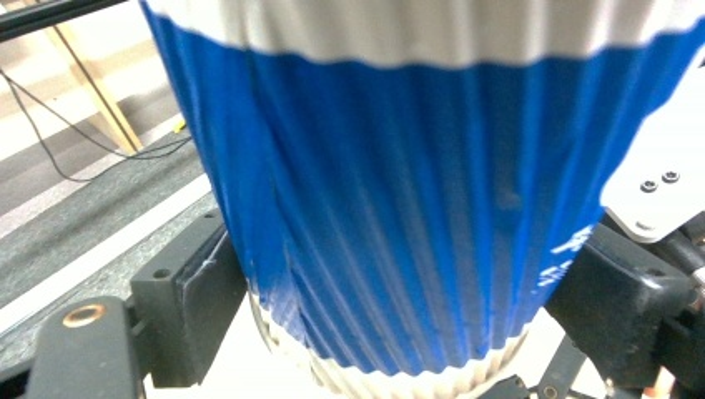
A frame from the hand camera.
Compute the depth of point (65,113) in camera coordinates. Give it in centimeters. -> 130.0cm
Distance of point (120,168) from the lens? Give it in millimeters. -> 1499mm
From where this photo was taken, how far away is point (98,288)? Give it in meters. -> 1.164m
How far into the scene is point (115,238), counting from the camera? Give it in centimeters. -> 128.9cm
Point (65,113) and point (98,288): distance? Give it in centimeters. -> 65.4cm
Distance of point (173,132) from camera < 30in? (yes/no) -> No
